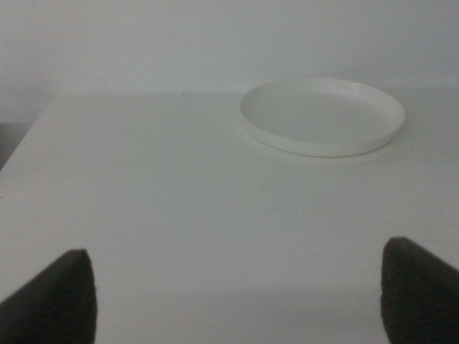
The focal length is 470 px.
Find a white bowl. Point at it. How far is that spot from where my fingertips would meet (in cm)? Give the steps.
Where the fingertips would meet: pixel (247, 272), depth: about 11.9 cm
White bowl: pixel (321, 116), depth: about 56.4 cm
Ahead = object depth - fingertip depth = 56.4 - 11.9 = 44.5 cm
Right of the fingertips: about 10.3 cm
Down from the fingertips: about -8.0 cm
Total distance = sqrt(ahead^2 + right^2 + down^2) = sqrt(44.5^2 + 10.3^2 + (-8.0)^2) = 46.4 cm
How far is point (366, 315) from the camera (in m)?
0.31
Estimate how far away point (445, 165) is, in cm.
46.9
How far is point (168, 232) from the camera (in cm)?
38.5
